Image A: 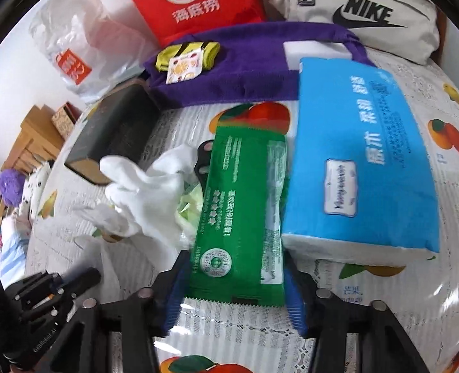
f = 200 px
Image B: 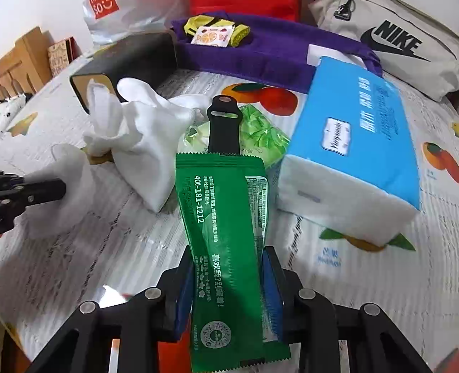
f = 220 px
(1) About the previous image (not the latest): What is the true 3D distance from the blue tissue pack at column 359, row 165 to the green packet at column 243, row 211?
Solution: Roughly 6.9 centimetres in a straight line.
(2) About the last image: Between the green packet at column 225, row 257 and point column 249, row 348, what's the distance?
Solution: My estimate is 4.9 centimetres.
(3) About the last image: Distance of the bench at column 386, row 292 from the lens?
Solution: Around 11.0 centimetres.
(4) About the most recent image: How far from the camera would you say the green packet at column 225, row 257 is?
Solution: It's about 10.5 centimetres away.
